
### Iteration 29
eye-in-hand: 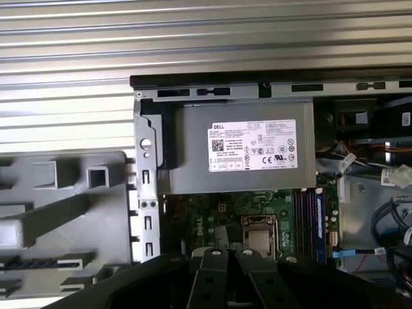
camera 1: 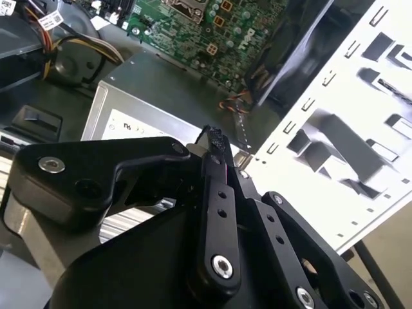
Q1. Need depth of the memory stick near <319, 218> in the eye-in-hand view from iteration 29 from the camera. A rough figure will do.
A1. 0.35 m


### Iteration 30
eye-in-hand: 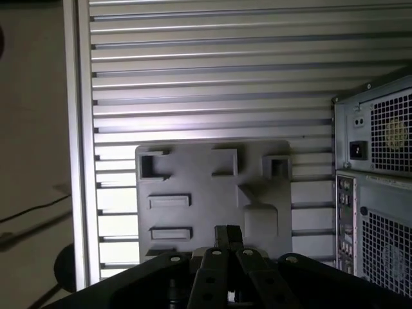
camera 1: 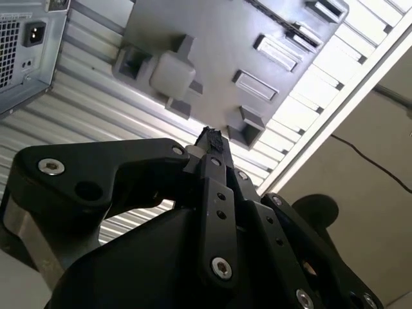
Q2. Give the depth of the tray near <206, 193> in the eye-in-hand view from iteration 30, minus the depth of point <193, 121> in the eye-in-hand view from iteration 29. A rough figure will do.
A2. 0.14 m

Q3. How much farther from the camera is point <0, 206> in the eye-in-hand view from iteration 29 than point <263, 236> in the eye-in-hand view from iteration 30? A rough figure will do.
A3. 0.15 m

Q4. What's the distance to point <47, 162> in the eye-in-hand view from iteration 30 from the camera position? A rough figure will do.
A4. 1.18 m

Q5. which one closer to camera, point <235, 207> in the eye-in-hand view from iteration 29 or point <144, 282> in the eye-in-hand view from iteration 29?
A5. Point <144, 282> in the eye-in-hand view from iteration 29

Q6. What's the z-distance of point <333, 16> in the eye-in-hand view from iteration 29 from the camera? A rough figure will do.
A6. 0.37 m

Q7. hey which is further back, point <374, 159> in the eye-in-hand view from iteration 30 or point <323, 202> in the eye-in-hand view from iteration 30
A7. Point <323, 202> in the eye-in-hand view from iteration 30

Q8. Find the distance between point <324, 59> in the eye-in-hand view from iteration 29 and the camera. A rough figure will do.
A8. 0.37 m

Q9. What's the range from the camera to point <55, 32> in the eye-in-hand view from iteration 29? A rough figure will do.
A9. 0.37 m

